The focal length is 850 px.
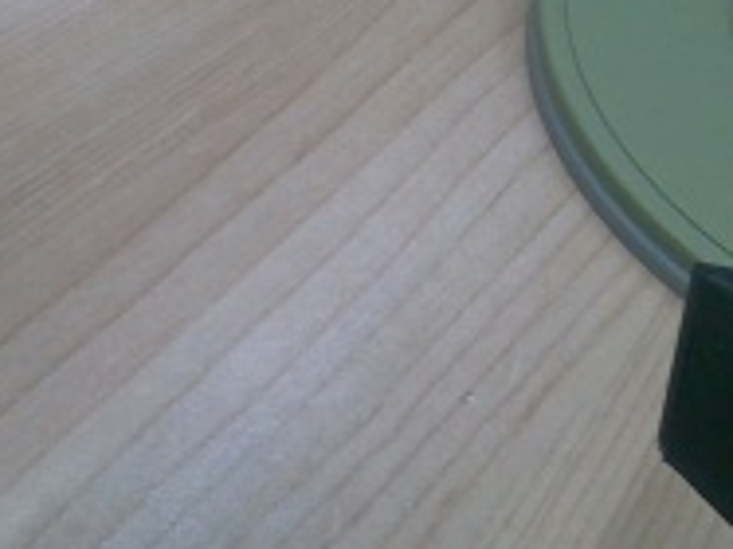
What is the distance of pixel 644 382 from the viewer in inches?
6.51

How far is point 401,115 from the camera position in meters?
0.187

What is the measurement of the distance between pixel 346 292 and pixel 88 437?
55 mm

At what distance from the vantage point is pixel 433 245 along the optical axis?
0.172 m

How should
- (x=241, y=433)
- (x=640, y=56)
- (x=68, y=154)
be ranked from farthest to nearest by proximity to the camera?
(x=640, y=56) > (x=68, y=154) > (x=241, y=433)

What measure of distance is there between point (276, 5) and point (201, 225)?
63 millimetres

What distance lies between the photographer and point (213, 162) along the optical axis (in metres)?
0.173

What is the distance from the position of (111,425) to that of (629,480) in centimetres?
8.8

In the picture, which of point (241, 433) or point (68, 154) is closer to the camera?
point (241, 433)

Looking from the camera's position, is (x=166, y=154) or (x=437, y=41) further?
(x=437, y=41)

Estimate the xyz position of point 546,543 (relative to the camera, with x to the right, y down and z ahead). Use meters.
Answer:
(0.028, 0.043, 0.148)

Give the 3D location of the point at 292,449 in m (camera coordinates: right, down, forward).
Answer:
(-0.013, 0.030, 0.147)

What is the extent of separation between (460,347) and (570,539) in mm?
36

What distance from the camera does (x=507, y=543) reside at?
0.147 m

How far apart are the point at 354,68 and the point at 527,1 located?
0.047 meters

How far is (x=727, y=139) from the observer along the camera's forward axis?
184mm

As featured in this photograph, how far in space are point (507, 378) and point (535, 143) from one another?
5.5cm

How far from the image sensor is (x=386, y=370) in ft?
0.517

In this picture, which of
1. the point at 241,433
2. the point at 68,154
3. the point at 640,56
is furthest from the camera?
the point at 640,56

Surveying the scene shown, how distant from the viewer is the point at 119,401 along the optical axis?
0.145m

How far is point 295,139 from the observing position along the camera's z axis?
0.588ft

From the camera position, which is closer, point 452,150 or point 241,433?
point 241,433

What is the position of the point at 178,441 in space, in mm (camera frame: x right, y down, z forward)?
(-32, 29, 144)
